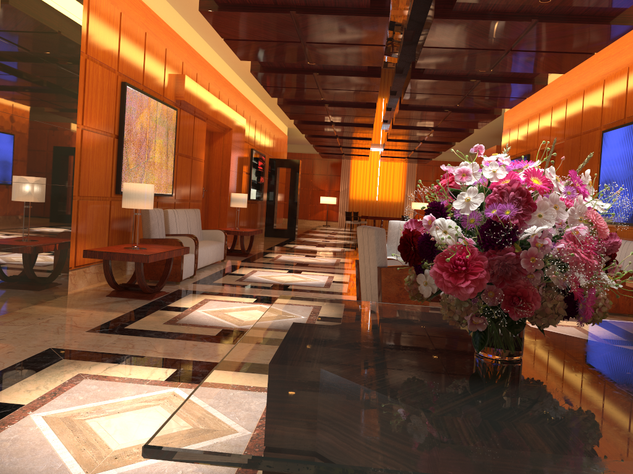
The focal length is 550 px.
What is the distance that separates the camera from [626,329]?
2221 millimetres

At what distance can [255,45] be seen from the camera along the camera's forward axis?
7498mm

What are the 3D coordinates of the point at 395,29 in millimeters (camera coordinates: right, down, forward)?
(1323, -3113, 9194)

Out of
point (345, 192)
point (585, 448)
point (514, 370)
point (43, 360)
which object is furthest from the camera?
point (345, 192)

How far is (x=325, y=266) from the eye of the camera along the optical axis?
10266mm

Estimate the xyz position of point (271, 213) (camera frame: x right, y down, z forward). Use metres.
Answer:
(-1.42, -0.06, 17.30)

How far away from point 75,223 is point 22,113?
1542mm

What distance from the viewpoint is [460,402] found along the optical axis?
1.25 metres

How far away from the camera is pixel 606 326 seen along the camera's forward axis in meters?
2.24

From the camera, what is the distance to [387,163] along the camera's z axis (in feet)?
93.0

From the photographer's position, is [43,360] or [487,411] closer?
[487,411]

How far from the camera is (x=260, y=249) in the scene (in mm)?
12994

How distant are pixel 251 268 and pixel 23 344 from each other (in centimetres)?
536

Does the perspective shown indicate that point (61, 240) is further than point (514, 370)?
Yes

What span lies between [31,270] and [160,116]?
3.67m

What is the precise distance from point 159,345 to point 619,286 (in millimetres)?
3508

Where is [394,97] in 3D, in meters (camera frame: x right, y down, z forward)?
(2.11, -3.19, 14.80)

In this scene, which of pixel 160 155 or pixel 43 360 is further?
pixel 160 155

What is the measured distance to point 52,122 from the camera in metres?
5.48

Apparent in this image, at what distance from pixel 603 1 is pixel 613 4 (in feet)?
0.48

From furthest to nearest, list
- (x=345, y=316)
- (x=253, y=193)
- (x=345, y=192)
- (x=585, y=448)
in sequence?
(x=345, y=192) → (x=253, y=193) → (x=345, y=316) → (x=585, y=448)

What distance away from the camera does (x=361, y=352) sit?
5.33 ft

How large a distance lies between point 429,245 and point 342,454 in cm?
76
